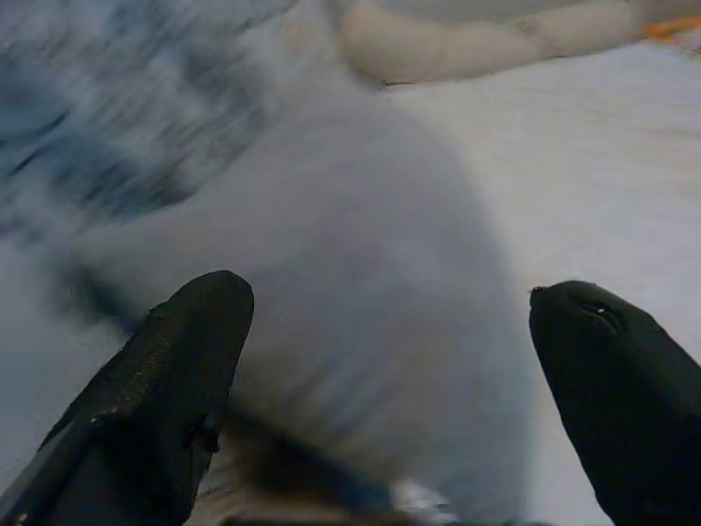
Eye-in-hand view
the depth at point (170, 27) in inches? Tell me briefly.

11.4 inches from the camera.

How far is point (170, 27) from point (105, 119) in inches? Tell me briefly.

4.7 inches or so.

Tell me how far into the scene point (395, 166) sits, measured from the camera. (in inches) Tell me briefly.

Looks like 10.2 inches.

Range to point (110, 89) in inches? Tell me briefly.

Its depth is about 8.6 inches.

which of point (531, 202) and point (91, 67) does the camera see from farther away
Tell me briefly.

Point (531, 202) is the farther one.

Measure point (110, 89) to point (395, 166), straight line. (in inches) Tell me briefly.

Roughly 6.0 inches.

